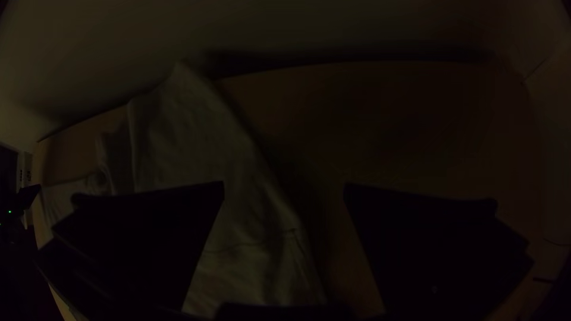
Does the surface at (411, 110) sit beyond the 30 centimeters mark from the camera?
no
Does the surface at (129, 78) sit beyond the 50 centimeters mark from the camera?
no
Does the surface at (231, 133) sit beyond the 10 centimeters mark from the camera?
yes
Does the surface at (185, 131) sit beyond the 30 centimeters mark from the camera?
no
